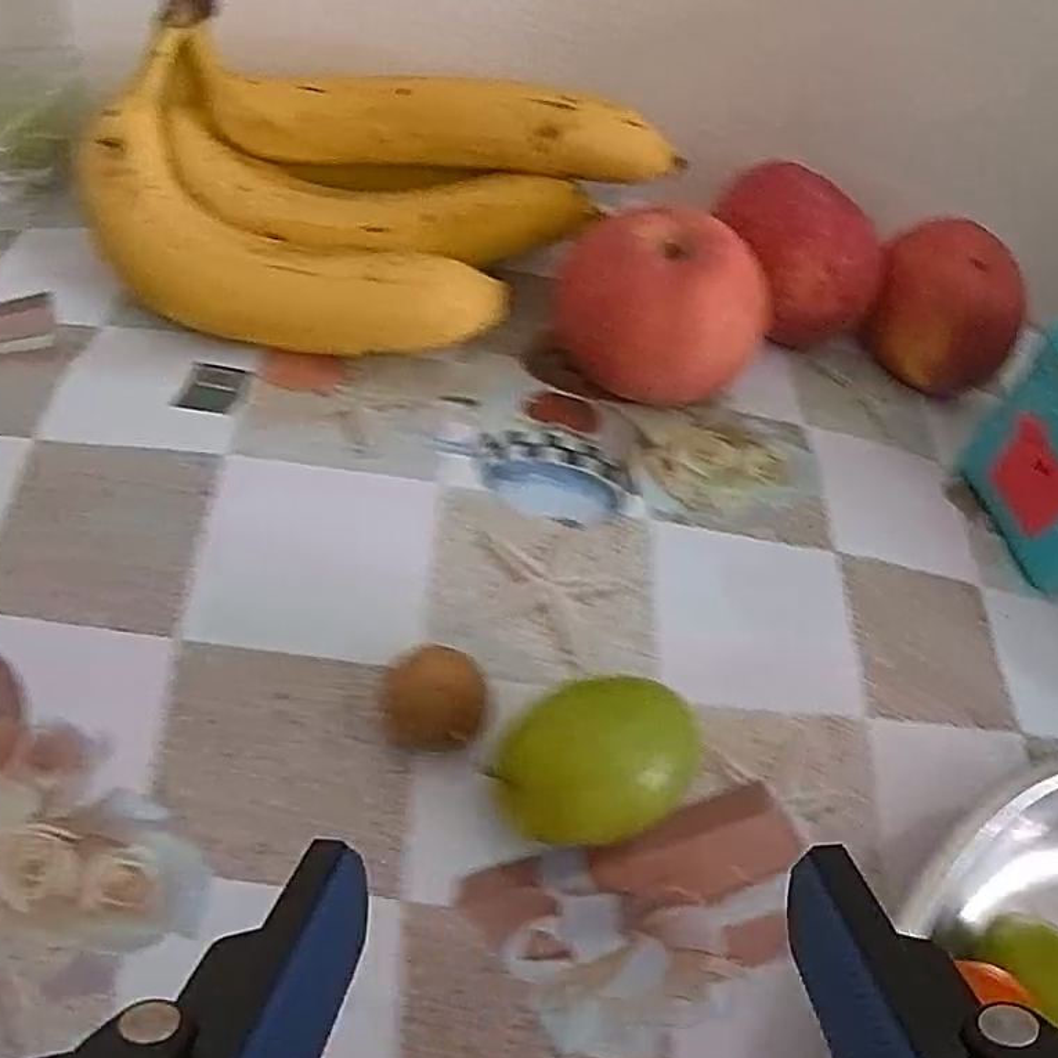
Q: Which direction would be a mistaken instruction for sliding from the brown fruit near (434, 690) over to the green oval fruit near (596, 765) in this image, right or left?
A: left
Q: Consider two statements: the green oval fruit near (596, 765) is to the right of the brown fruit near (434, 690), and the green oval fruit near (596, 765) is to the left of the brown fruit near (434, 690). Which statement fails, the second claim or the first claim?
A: the second claim
